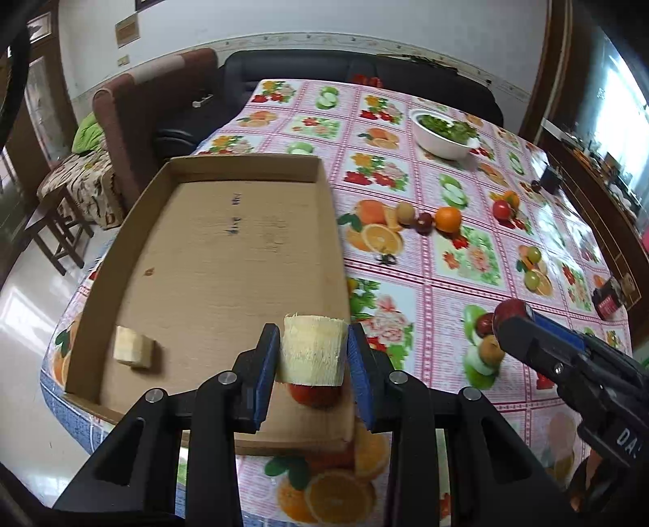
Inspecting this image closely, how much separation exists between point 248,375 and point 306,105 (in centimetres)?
54.0

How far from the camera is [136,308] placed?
182mm

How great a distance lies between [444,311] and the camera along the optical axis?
0.208 m

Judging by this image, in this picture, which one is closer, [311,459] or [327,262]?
[311,459]

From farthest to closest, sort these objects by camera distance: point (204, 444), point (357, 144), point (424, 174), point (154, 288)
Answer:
point (357, 144), point (424, 174), point (154, 288), point (204, 444)

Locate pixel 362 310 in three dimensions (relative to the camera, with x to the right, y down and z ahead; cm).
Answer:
(4.2, 3.8, 20.7)

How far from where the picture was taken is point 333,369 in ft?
0.345

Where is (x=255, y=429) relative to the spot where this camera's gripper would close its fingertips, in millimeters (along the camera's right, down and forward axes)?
(-18, 16, -66)

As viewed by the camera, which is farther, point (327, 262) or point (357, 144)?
point (357, 144)

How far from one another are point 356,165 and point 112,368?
15.21 inches

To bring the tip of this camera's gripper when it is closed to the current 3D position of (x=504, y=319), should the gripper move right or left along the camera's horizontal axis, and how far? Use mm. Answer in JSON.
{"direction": "right", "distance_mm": 94}

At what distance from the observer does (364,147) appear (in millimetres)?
384

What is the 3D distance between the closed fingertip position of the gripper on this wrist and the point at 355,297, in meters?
0.092

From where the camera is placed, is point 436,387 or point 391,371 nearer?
point 391,371

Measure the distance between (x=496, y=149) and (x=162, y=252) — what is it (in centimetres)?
70.2

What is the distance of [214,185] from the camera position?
0.961 ft

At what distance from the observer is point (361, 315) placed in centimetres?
20.4

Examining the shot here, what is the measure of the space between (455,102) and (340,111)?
121.8 centimetres

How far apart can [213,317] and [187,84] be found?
161.1 cm

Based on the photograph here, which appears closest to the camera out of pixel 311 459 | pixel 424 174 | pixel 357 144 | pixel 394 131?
pixel 311 459

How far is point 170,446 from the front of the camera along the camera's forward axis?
0.052m

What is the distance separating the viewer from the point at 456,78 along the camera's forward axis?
3.353ft

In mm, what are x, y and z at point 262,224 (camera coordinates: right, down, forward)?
(-51, -43, 254)

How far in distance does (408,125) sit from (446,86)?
1149 mm

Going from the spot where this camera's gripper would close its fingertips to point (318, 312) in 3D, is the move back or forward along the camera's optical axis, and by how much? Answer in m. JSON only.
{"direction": "forward", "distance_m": 0.068}

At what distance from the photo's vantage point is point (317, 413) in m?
0.150

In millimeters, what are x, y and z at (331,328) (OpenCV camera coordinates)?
(9, 28, 111)
